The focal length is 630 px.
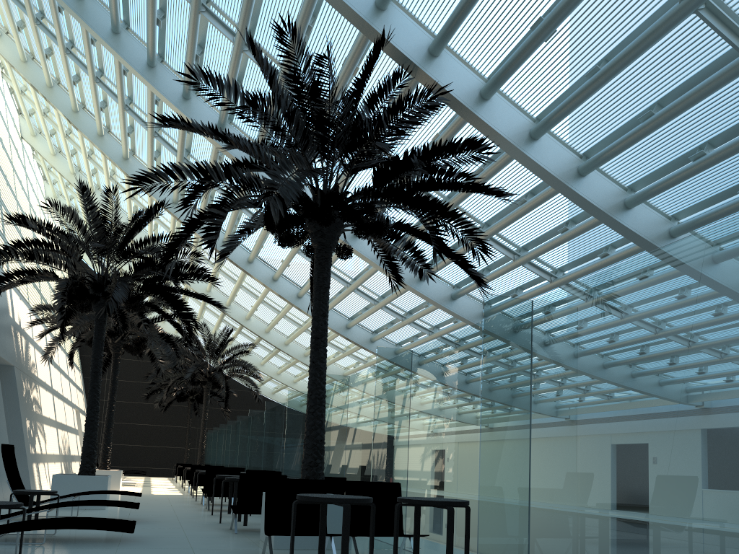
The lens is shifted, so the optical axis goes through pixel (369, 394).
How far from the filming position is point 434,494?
24.5 ft

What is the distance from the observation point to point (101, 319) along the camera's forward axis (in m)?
13.1

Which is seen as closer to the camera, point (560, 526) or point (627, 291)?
point (627, 291)

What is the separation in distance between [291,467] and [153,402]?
25.6m

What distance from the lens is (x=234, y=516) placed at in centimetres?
934

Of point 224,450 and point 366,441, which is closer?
point 366,441

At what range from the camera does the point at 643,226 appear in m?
10.0

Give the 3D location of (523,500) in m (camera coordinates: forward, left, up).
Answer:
(5.60, -1.37, -0.95)

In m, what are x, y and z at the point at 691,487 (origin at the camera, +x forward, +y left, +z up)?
(3.96, -2.03, -0.59)

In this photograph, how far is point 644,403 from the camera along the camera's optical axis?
4400 mm

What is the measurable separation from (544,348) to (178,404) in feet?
112

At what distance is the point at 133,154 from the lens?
766 inches

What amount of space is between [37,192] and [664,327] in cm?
2884

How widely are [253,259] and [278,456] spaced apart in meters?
7.03

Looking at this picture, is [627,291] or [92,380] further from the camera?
[92,380]

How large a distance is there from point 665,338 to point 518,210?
7616 mm

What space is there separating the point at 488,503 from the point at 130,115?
15.7 metres

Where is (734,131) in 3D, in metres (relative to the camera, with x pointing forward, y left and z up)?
(8.33, -4.83, 3.48)

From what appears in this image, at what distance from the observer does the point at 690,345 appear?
13.3 feet

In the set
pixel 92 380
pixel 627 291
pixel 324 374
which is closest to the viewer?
pixel 627 291

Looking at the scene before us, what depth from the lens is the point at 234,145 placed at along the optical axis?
27.3ft

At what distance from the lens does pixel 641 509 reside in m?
4.34

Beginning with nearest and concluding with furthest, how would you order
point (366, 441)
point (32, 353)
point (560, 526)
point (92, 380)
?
point (560, 526) < point (366, 441) < point (92, 380) < point (32, 353)
